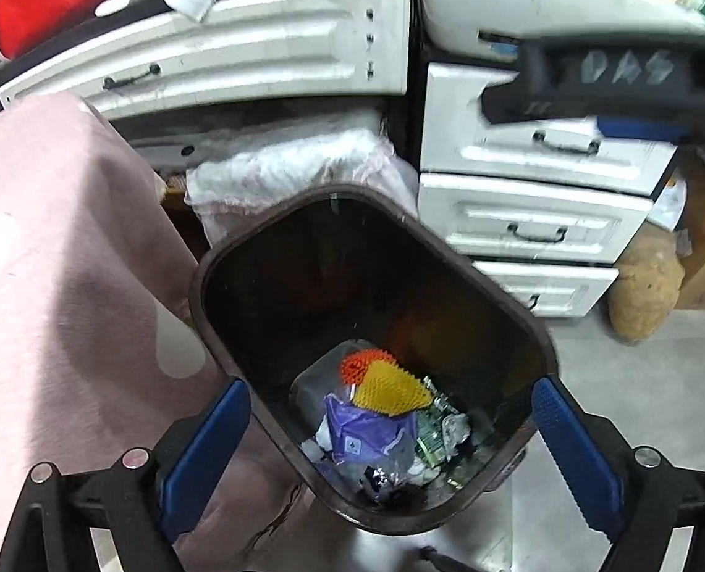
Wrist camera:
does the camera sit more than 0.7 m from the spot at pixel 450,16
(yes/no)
No
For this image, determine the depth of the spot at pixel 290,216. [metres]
Roughly 0.366 m
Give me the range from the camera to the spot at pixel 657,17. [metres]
Roughly 0.238 m
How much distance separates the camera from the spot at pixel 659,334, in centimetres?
Roughly 77.7 cm
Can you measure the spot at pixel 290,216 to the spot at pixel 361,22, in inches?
Roughly 9.6 in
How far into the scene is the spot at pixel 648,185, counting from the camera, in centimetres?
Roughly 48.7 cm
